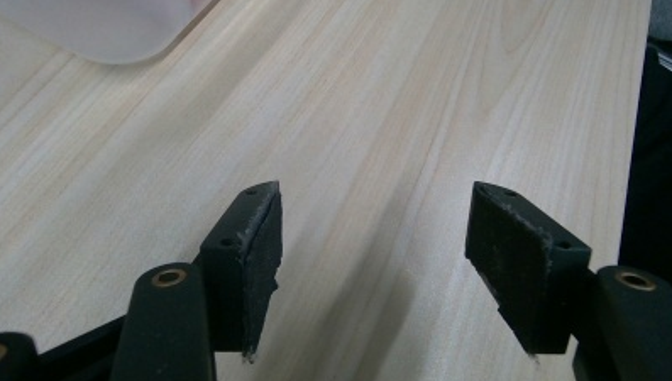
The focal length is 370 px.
Question: How far does the camera sit from the bin @ <110, 22>?
Answer: 143 millimeters

Question: Which of the surface at <337, 349> and the surface at <148, 292> is at the greater distance from the camera?
Answer: The surface at <337, 349>

Question: Which of the surface at <16, 70> and the surface at <613, 170> is at the greater distance from the camera?
Answer: The surface at <613, 170>

Question: For this photo, is the surface at <493, 99> or the surface at <85, 231> closer to the camera?
Answer: The surface at <85, 231>

Question: Between the surface at <613, 170> and the surface at <85, 231>, how far is it?
Answer: 205 millimeters

Question: Report the depth value at the surface at <143, 265>.
Answer: 116 millimeters

